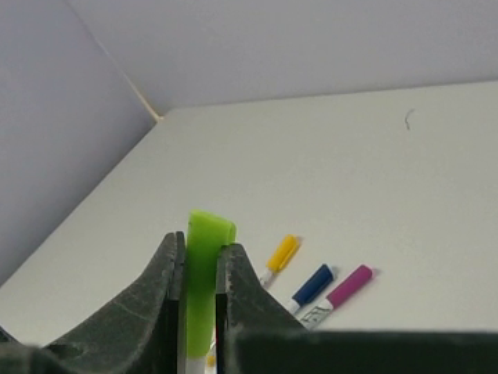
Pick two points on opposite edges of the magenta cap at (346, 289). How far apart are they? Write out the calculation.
Real size ~ 4.1 cm
Endpoints: (331, 303), (369, 269)
Size in the image = sqrt((369 - 331)**2 + (303 - 269)**2) = 51 px
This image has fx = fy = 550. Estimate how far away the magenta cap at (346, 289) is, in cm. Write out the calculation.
Distance from the camera = focal length * real size / size in the image = 550 * 4.1 / 51 = 44.2 cm
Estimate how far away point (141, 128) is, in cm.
98.7
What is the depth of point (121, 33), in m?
0.86
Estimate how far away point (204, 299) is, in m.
0.15
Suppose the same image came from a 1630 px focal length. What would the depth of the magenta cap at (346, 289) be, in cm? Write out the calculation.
Distance from the camera = focal length * real size / size in the image = 1630 * 4.1 / 51 = 131.0 cm
